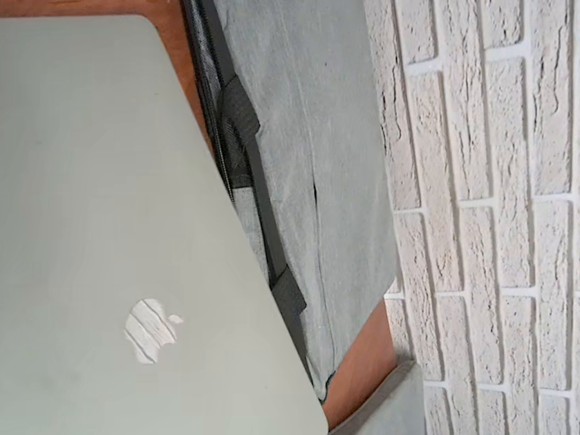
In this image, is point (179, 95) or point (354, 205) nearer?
point (179, 95)

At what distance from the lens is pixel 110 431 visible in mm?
214

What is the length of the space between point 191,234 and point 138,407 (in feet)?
0.327

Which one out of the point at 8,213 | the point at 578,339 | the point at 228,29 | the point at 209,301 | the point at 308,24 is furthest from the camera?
the point at 578,339

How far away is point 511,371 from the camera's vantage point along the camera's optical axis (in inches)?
26.32

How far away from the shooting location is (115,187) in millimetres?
251

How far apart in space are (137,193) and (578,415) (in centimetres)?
69.9

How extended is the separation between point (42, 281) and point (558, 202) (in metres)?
0.560

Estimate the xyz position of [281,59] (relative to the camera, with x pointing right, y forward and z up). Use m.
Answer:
(-0.006, 0.378, 0.114)

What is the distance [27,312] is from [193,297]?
0.095 m

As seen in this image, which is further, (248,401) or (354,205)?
(354,205)

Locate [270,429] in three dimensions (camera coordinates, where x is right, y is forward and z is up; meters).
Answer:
(-0.013, 0.309, -0.137)

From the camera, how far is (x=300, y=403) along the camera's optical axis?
0.343 metres

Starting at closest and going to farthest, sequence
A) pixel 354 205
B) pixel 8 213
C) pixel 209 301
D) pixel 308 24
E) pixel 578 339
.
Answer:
pixel 8 213 → pixel 209 301 → pixel 308 24 → pixel 354 205 → pixel 578 339

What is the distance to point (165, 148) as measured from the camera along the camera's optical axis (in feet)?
0.941

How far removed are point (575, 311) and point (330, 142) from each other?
1.355 ft

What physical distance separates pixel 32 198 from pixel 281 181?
190 millimetres

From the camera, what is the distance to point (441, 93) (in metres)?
0.575

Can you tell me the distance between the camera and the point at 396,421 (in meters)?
0.576

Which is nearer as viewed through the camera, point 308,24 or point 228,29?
point 228,29

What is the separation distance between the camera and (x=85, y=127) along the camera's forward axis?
245mm

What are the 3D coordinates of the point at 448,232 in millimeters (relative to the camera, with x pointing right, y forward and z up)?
(219, 635, -22)

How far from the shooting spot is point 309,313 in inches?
15.63
